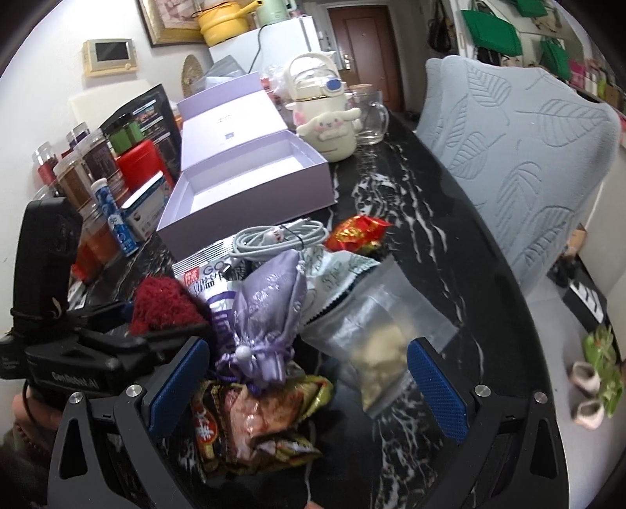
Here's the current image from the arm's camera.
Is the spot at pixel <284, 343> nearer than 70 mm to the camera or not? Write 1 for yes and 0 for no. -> 0
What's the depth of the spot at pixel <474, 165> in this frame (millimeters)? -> about 331 mm
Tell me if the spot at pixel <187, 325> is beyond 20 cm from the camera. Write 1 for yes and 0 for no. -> 0
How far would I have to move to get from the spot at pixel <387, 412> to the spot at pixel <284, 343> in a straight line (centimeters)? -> about 8.7 cm
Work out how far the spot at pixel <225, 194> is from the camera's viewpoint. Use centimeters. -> about 39.1 cm
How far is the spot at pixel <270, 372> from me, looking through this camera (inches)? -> about 3.9 in
